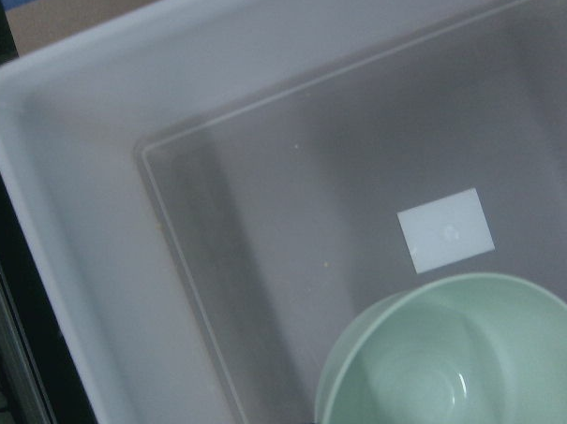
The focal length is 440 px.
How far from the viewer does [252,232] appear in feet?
0.795

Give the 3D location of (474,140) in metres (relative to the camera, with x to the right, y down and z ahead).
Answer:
(0.104, -0.039, 0.237)

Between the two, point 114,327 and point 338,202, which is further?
point 338,202

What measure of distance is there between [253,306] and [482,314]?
11.7 cm

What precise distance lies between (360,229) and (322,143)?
52 mm

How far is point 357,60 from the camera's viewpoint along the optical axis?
0.242 metres

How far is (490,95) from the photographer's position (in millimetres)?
237

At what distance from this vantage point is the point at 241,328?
9.62 inches

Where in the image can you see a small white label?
(446,231)

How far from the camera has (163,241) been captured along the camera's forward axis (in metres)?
0.245

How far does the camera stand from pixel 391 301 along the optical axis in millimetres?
184

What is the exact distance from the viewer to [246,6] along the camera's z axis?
19.3 centimetres

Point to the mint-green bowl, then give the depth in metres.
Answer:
(458, 364), 0.210 metres

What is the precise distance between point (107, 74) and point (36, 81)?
0.029 metres

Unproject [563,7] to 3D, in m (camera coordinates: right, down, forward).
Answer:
(0.153, -0.112, 0.235)

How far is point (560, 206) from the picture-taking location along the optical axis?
23.6 cm

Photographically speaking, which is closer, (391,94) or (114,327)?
(114,327)

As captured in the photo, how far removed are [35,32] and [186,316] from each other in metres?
0.183

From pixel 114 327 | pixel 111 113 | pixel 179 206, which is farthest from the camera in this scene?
pixel 179 206
